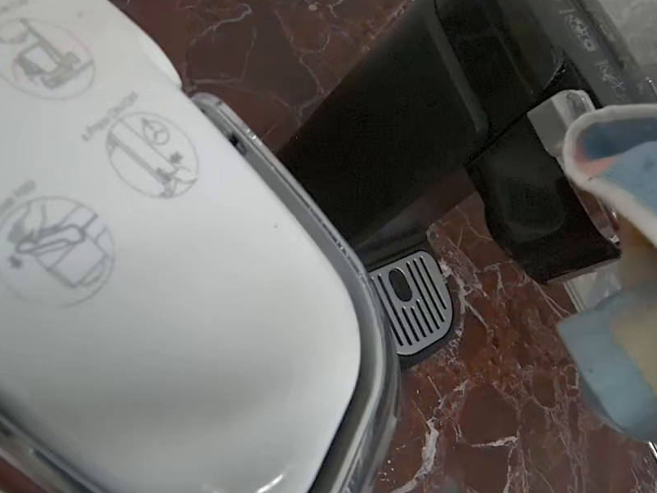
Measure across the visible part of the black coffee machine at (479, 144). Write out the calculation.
Real size ≈ 17.3 cm
Edge pixels: (402, 18), (560, 276)
Apparent size = √((560 - 402)² + (276 - 18)²) = 303 px
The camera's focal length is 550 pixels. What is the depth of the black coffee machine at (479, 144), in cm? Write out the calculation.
Distance from the camera = focal length · real size / apparent size = 550 · 17.3 / 303 = 31.4 cm
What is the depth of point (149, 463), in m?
0.11
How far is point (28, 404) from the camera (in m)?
0.10
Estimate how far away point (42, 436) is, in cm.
10.2
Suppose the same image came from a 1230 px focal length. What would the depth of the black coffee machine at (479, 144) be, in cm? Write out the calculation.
Distance from the camera = focal length · real size / apparent size = 1230 · 17.3 / 303 = 70.2 cm
